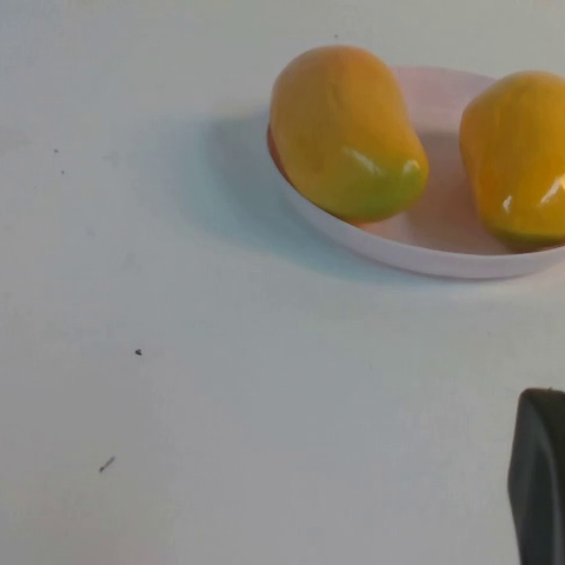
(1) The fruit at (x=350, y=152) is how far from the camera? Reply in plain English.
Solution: The estimated depth of the fruit at (x=350, y=152) from the camera is 12.1 in.
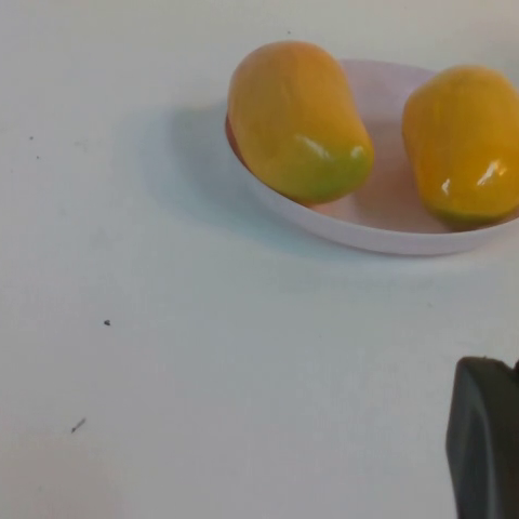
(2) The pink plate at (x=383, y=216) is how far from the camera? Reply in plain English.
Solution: The estimated depth of the pink plate at (x=383, y=216) from the camera is 13.7 in.
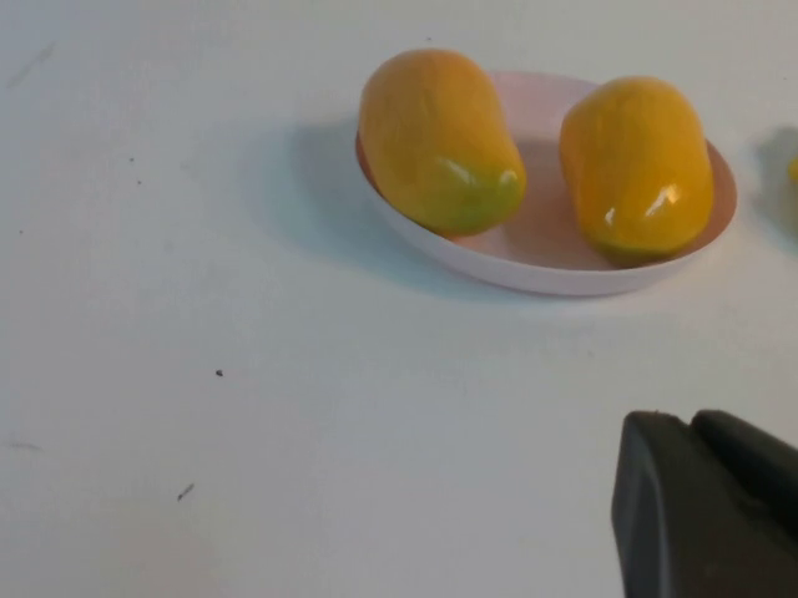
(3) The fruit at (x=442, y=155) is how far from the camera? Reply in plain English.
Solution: The estimated depth of the fruit at (x=442, y=155) from the camera is 12.1 in.
